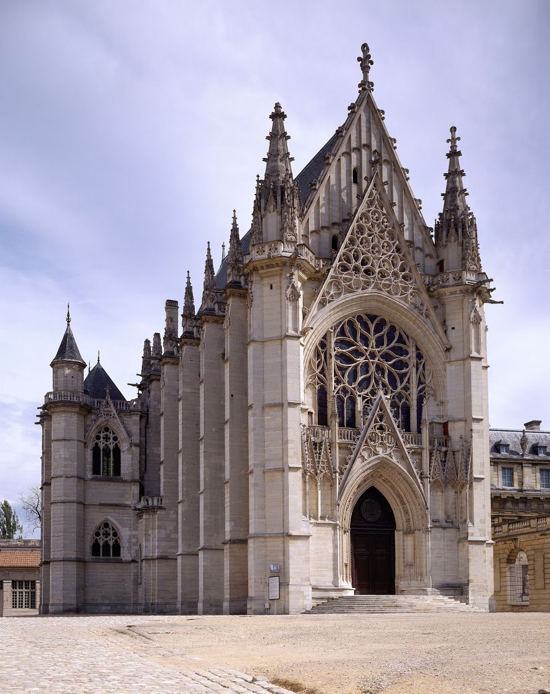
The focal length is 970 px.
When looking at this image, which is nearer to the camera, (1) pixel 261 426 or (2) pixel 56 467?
(1) pixel 261 426

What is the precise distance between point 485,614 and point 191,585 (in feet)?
66.4

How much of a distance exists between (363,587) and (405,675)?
30582 millimetres

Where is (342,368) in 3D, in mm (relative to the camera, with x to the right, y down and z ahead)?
(3056, 972, 44156)

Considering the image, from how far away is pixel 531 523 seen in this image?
45.8 m

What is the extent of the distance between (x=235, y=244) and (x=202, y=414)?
28.3 feet

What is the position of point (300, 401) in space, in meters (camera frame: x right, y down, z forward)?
(1.06, 2.32, 41.12)

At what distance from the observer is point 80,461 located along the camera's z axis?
193 feet

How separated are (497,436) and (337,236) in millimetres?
26583

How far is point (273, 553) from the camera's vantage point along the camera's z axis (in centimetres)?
3981

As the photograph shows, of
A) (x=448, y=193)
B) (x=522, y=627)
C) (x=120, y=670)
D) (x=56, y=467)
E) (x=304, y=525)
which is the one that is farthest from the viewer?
(x=56, y=467)

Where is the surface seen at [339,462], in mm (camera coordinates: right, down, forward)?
(2783, 5015, 42156)

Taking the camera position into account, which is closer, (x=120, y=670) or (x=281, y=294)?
(x=120, y=670)

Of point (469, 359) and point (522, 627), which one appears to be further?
point (469, 359)

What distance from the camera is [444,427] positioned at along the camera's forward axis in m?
45.2

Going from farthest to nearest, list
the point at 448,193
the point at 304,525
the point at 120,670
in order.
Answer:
the point at 448,193
the point at 304,525
the point at 120,670

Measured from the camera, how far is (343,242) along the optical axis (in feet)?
145

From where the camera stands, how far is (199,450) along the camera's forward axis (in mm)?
51906

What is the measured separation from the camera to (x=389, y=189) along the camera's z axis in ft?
155

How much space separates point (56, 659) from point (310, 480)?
24.1 m

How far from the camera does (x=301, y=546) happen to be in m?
39.7

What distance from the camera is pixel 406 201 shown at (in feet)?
157

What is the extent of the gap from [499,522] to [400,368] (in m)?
18.5
